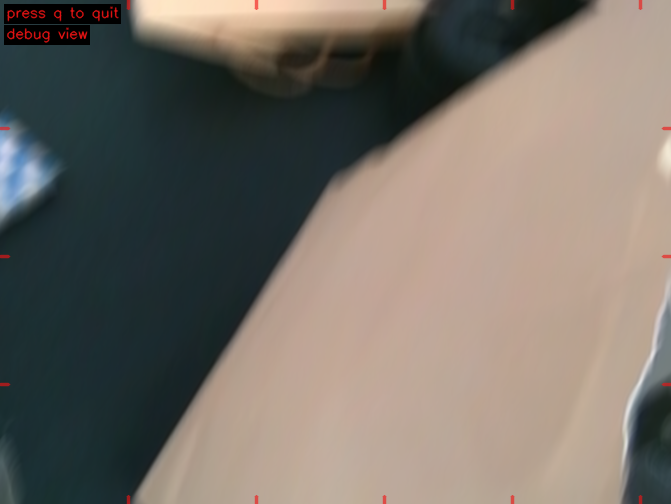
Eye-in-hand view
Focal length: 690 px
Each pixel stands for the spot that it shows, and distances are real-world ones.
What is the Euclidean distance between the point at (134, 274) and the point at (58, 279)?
~0.043 m
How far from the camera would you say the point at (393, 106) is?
The point at (393, 106) sits about 0.487 m away.
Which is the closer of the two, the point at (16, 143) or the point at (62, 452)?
It's the point at (62, 452).
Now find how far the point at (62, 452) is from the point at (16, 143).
It comes to 0.192 m.
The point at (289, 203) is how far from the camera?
Approximately 0.440 m.
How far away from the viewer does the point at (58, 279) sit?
Roughly 0.395 m.
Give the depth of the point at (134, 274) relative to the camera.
0.404 m from the camera.
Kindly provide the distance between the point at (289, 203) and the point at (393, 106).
roughly 0.110 m
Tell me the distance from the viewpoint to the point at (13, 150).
The camera is 0.417 m from the point at (13, 150).
